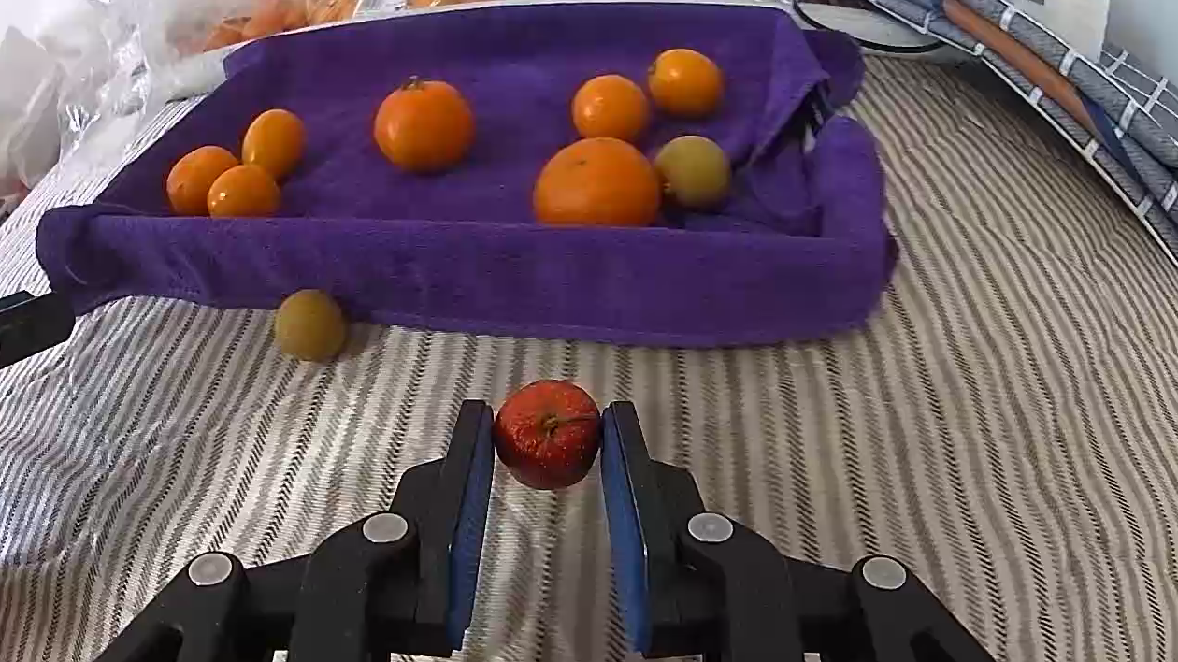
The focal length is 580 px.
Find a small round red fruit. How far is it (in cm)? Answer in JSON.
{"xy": [546, 433], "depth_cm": 11.2}
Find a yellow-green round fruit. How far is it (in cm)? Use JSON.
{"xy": [312, 325], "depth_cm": 17.3}
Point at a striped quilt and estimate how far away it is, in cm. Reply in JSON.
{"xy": [957, 430], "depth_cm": 13.1}
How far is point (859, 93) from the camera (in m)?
0.277
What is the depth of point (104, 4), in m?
0.297
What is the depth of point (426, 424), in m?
0.160
